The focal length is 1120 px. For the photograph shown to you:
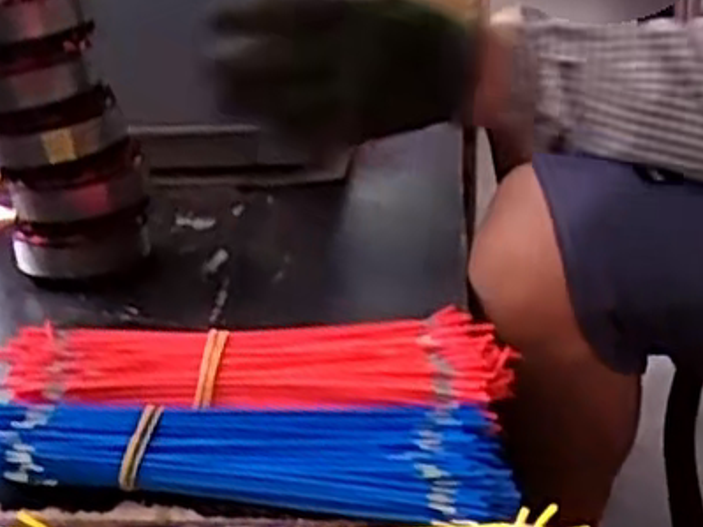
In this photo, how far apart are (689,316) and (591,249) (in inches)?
3.46

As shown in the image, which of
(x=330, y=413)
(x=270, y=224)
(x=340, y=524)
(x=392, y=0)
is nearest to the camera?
(x=340, y=524)

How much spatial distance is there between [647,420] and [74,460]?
82.6 cm

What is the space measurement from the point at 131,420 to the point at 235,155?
39.0 cm

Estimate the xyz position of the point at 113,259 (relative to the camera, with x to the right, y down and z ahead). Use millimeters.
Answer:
(-151, -2, 721)

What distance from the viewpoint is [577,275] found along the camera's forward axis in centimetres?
67.9

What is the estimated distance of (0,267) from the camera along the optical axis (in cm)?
76.4

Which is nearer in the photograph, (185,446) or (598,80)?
(185,446)

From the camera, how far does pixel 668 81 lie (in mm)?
686

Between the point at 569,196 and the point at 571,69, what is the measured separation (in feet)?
0.28

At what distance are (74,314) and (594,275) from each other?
1.053 feet

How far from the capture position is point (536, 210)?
682 millimetres

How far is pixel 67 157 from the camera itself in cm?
69.7

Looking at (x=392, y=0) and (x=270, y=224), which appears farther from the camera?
(x=270, y=224)

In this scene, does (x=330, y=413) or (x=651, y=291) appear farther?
(x=651, y=291)

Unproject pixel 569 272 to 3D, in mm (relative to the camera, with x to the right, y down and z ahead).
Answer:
(134, 5, 678)

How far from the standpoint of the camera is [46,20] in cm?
67.5

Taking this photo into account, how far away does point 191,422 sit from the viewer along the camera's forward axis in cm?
52.1

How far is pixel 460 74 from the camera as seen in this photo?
710 mm

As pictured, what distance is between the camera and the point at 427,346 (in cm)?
55.8

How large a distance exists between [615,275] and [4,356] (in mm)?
358

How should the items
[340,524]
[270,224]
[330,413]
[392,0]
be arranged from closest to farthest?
[340,524]
[330,413]
[392,0]
[270,224]

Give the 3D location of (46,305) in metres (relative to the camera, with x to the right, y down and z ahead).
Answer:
(-0.193, 0.027, 0.719)
